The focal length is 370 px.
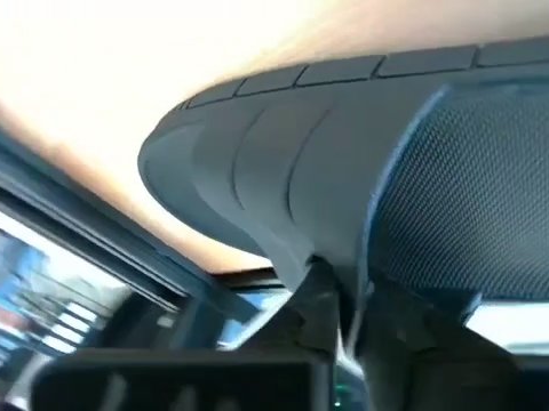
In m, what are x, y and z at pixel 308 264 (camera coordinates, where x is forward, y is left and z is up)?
(0.100, -0.009, -0.016)

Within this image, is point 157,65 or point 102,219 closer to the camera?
point 157,65

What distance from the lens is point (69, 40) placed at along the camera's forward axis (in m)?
0.144

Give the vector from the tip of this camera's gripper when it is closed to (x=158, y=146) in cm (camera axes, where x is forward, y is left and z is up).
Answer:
(5.9, 6.8, 4.6)

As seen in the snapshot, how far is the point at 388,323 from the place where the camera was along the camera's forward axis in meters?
0.066

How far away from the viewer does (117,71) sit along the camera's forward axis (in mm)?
150

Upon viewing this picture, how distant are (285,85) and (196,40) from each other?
3.5 centimetres

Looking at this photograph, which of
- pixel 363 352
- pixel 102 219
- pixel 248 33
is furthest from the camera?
pixel 102 219

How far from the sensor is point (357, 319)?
0.273 feet

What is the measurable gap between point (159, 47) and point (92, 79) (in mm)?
43

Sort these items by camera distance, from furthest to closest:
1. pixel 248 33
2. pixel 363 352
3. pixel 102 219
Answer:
pixel 102 219 > pixel 248 33 > pixel 363 352

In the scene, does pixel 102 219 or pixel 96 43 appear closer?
pixel 96 43

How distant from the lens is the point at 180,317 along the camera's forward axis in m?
0.299

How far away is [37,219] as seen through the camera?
269 millimetres

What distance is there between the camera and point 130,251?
0.899 ft

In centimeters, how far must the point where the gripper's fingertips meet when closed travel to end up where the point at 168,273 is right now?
21.0

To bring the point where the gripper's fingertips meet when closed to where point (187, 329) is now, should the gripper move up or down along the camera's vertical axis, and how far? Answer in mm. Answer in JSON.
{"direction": "down", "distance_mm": 76}

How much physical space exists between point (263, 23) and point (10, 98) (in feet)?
0.468

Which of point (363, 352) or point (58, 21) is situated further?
point (58, 21)

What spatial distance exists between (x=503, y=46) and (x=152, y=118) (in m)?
0.136

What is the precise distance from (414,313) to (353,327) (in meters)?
0.021

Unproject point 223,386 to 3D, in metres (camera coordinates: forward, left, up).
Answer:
(0.035, 0.005, -0.017)

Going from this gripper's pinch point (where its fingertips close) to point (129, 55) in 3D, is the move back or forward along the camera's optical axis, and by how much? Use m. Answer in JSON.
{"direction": "forward", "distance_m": 0.033}

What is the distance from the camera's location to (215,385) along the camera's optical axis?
0.035 m

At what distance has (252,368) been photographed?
3.4 centimetres

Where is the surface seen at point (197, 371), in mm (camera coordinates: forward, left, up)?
(35, 7, -16)

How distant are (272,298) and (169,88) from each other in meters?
0.196
